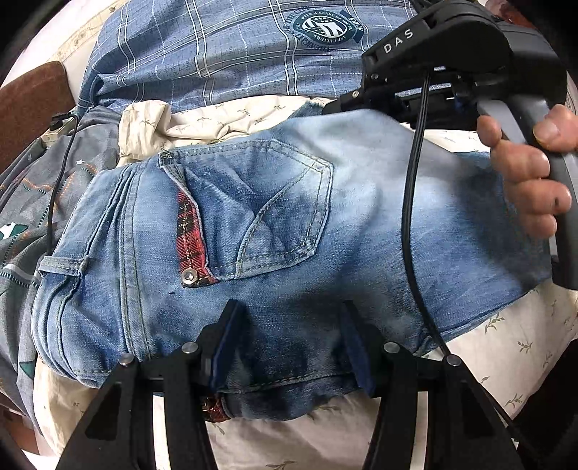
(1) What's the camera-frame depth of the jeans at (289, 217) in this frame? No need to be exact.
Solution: About 0.14 m
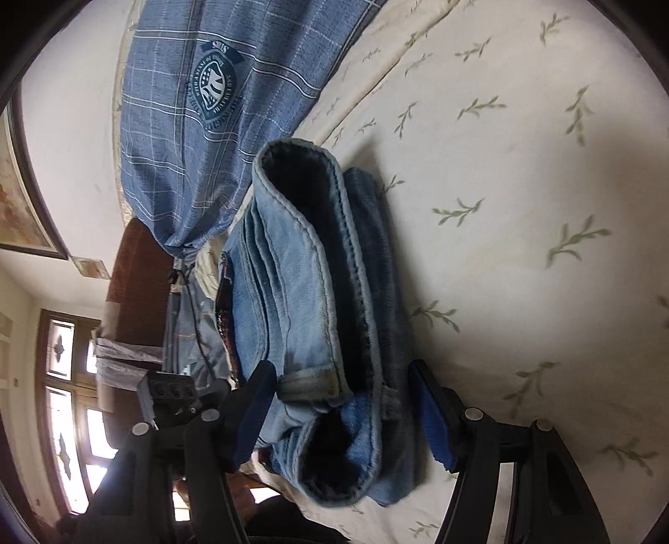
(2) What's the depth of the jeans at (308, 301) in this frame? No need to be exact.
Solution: About 0.12 m
